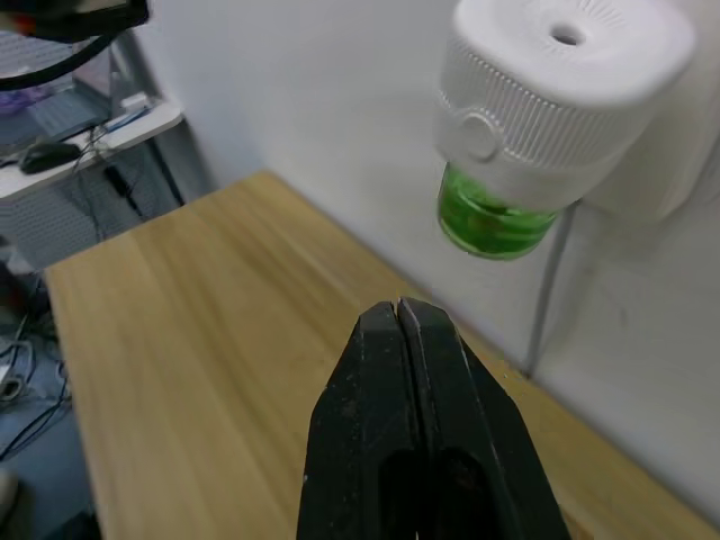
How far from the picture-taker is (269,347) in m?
0.409

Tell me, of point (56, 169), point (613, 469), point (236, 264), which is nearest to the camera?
point (613, 469)

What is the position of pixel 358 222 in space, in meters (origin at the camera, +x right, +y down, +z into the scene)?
(-0.003, -0.054, 0.530)

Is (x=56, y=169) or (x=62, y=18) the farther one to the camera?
(x=56, y=169)

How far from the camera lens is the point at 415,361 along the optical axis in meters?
0.072

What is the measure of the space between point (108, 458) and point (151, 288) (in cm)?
18.6

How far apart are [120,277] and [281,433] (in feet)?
0.925

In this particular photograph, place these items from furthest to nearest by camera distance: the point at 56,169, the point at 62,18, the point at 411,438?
1. the point at 56,169
2. the point at 62,18
3. the point at 411,438

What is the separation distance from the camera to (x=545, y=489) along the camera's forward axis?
0.057 m

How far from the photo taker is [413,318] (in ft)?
0.267

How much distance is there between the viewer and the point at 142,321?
44.5 centimetres

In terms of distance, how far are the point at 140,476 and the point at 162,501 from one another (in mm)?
29

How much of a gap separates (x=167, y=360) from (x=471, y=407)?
40.1 centimetres

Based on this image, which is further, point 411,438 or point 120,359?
point 120,359

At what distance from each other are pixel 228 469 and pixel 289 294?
17.8 centimetres

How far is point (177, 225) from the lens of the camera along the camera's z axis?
55.9 cm

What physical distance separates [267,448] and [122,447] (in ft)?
0.396

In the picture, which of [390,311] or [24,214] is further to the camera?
[24,214]

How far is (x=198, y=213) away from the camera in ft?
1.883

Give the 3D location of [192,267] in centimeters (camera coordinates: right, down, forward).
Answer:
(-19.0, 0.0, 49.7)

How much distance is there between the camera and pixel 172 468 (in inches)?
13.35

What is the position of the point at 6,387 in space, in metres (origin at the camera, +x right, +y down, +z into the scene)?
(-0.934, 0.317, 1.144)

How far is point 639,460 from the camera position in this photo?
1.057ft
